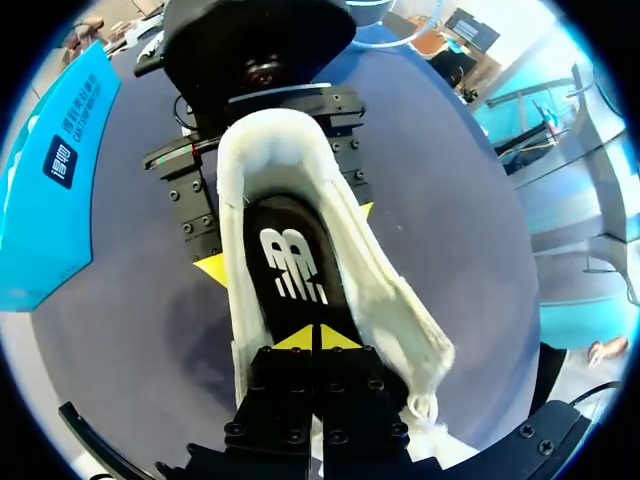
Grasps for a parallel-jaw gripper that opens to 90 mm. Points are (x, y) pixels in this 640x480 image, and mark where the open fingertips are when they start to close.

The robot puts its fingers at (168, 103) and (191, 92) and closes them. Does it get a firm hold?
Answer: No

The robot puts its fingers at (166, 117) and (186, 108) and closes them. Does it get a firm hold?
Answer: Yes

